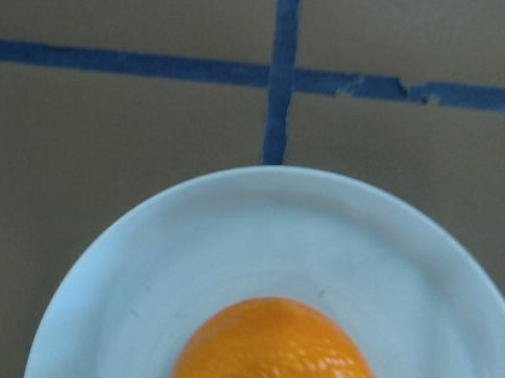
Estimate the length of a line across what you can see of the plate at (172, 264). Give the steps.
Actual span ≈ 16.0 cm
Opposite edges: (58, 287), (495, 287)
Span in the image = 495 - 58 = 437 px
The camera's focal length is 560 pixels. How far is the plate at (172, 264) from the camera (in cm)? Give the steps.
Distance from the camera = focal length · actual span / span in the image = 560 · 16.0 / 437 = 20.5 cm
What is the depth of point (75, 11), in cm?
24.0
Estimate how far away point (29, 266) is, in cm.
23.1
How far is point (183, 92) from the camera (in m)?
0.23
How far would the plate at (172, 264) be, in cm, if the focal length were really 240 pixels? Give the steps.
Distance from the camera = focal length · actual span / span in the image = 240 · 16.0 / 437 = 8.8 cm
